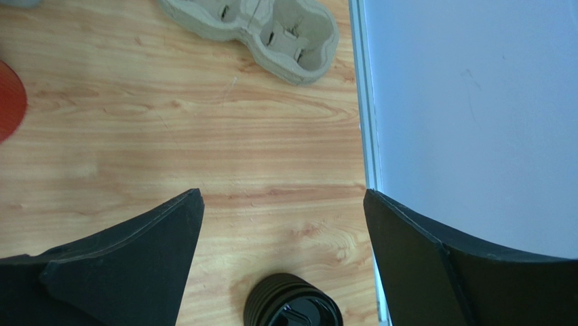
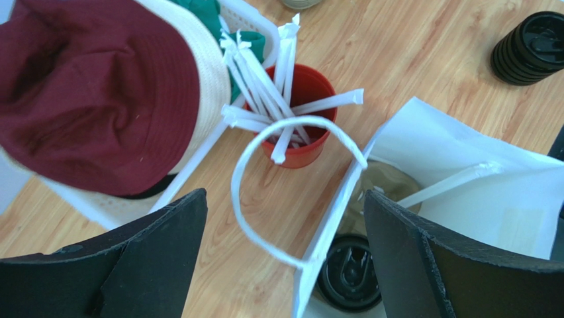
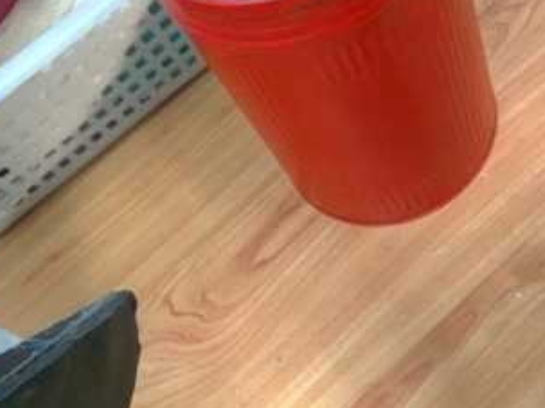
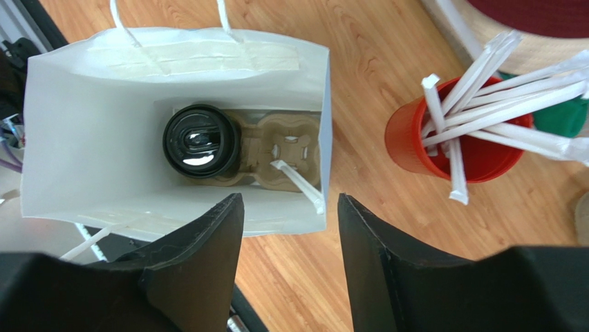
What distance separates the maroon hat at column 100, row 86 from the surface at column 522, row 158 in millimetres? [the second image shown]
353 millimetres
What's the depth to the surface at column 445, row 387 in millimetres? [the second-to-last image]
309 millimetres
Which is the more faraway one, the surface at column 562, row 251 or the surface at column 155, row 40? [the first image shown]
The surface at column 155, row 40
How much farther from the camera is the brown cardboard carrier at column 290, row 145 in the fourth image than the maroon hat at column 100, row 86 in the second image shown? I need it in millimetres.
197 millimetres
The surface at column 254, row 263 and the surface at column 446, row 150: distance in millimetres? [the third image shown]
109 millimetres
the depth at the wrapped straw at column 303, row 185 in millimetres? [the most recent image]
379 millimetres
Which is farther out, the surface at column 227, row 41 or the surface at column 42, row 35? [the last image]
The surface at column 42, row 35
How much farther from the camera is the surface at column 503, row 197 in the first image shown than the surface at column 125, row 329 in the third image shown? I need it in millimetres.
179 millimetres
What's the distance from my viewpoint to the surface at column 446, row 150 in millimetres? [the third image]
316 millimetres
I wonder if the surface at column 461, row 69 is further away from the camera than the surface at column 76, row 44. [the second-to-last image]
Nope
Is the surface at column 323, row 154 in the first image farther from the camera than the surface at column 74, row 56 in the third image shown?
Yep
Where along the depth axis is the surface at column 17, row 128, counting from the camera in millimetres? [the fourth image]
493 millimetres
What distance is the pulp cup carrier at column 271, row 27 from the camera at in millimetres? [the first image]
363 millimetres
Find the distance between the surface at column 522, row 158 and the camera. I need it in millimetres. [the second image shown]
210 millimetres
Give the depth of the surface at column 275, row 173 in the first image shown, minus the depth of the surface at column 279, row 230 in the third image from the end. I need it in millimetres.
-70 millimetres
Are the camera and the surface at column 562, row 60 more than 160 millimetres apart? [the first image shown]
Yep
